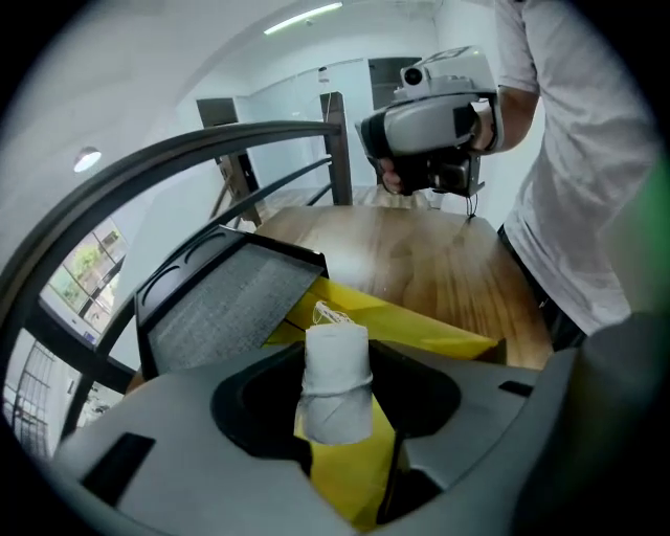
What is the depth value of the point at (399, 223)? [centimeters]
~34.1 centimeters
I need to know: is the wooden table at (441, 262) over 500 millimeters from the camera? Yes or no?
no
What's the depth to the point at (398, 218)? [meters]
~0.356 meters
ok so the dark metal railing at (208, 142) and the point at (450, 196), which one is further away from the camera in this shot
the point at (450, 196)
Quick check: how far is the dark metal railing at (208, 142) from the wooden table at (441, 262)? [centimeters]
~56.6 centimeters
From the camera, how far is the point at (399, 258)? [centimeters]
~26.4 centimeters
